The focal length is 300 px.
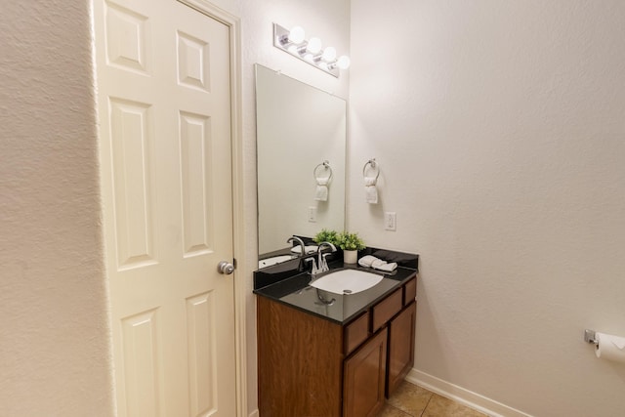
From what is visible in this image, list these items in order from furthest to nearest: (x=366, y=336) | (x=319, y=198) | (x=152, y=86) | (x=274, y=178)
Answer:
(x=319, y=198) → (x=274, y=178) → (x=366, y=336) → (x=152, y=86)

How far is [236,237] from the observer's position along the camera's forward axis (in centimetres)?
154

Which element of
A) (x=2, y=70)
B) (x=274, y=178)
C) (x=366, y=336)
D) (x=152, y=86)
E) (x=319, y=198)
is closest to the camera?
(x=2, y=70)

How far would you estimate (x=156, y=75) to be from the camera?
1196 millimetres

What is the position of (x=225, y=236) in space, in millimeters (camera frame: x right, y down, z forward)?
(-432, 140, 1496)

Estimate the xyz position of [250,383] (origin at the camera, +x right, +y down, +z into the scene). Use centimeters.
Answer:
(-34, 95, 164)

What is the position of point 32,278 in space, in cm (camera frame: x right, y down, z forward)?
(-39, 10, 42)

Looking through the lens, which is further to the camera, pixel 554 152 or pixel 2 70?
pixel 554 152

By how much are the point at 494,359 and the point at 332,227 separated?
1262 millimetres

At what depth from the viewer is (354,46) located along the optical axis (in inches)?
86.1

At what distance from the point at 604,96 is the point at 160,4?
6.51ft

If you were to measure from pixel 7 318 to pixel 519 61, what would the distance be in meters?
2.13

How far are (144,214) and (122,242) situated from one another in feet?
0.43

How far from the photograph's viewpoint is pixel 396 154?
2.04 metres

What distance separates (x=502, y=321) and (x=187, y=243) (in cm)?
176

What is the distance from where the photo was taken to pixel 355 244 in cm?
214

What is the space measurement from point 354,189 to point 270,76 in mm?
1005

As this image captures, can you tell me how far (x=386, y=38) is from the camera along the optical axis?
2.03m

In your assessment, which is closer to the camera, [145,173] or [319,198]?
[145,173]

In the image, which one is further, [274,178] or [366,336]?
[274,178]

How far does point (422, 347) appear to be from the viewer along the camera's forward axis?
203 cm

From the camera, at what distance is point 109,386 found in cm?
51

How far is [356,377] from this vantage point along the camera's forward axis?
1.44 metres
